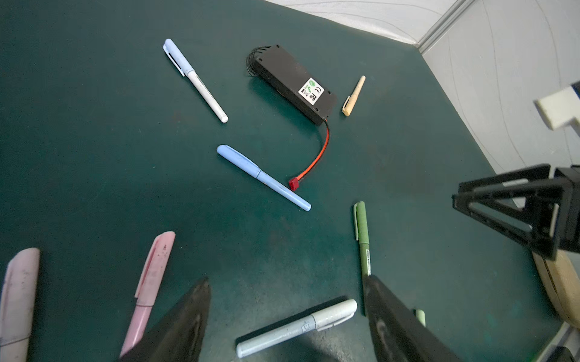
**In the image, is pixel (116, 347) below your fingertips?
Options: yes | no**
yes

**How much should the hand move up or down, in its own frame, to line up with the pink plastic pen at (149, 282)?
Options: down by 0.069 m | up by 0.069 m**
down by 0.069 m

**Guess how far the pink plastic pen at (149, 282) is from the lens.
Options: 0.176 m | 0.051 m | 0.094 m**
0.176 m

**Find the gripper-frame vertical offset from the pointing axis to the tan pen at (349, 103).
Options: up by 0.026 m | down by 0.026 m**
up by 0.026 m

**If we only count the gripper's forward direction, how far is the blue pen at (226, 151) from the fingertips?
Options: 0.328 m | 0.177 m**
0.177 m

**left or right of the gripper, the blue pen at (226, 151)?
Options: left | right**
left

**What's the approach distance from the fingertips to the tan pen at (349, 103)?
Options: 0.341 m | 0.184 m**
0.341 m

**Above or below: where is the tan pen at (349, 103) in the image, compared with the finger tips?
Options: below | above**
above

